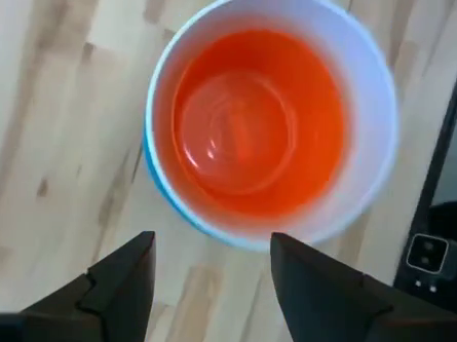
For the fingers to line up with the red bowl near [255, 122], the hand should shift 4.4cm to the right.
Looking down the gripper's axis, the fingertips are behind the red bowl near [255, 122] by 15.8cm.
To line the gripper up with the red bowl near [255, 122] in its own frame, it must move 1.6cm up.
